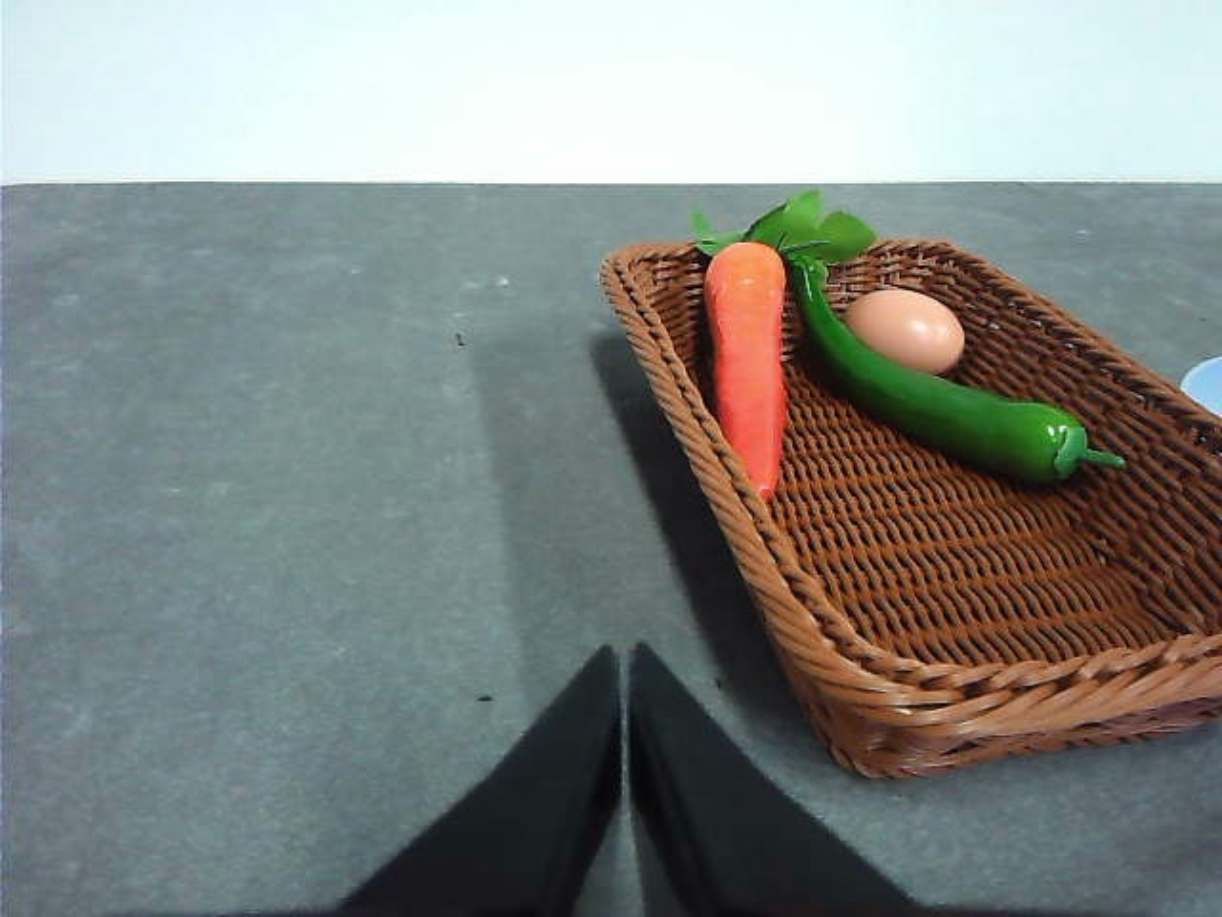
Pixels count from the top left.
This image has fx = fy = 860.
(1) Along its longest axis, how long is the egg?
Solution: 0.056m.
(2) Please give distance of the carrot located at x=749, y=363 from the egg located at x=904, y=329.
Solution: 0.094m.
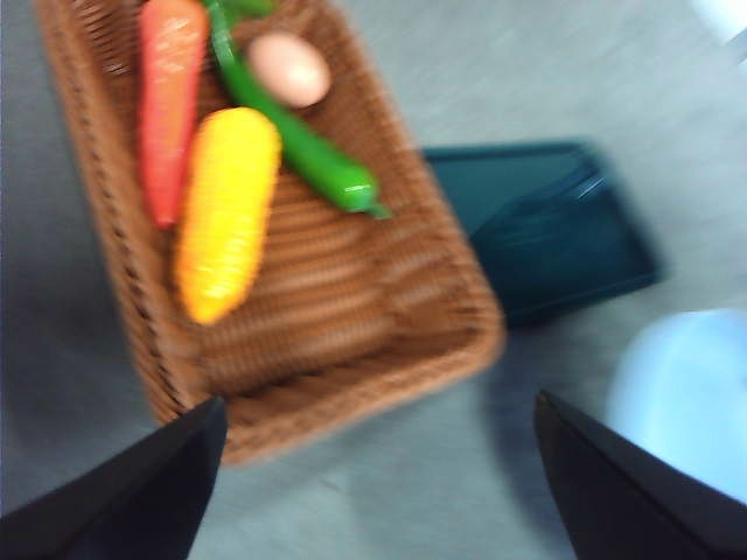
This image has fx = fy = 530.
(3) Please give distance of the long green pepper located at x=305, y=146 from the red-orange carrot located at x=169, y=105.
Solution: 0.085m.
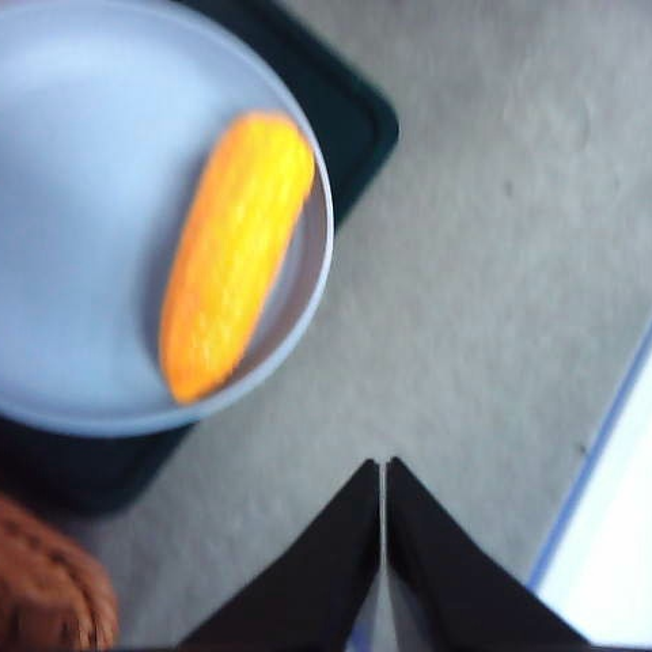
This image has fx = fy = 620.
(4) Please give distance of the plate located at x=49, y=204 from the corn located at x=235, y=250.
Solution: 0.105m.
